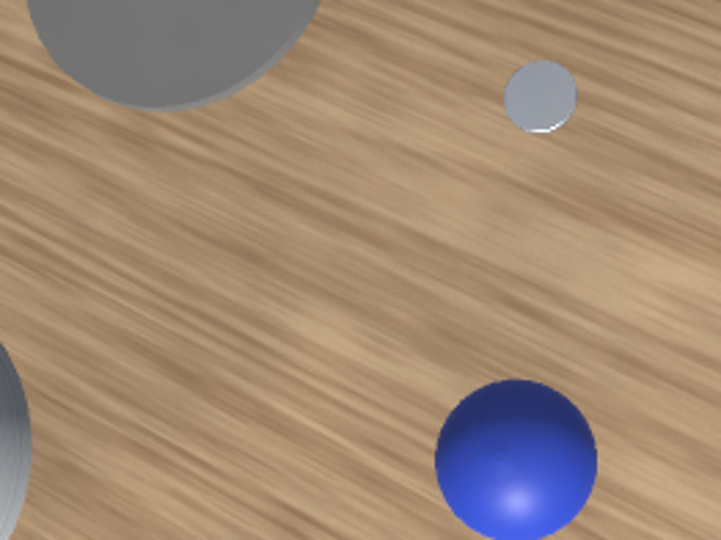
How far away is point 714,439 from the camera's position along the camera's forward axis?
10.86 inches

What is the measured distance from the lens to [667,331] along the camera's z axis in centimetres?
28.5

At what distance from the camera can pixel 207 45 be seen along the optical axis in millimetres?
340

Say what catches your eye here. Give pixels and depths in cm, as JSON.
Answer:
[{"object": "coin", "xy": [540, 97], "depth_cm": 30.7}, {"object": "ball", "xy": [515, 461], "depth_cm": 25.1}]

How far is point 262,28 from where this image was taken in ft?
1.101

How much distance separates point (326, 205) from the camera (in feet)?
1.059

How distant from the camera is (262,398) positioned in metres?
0.317
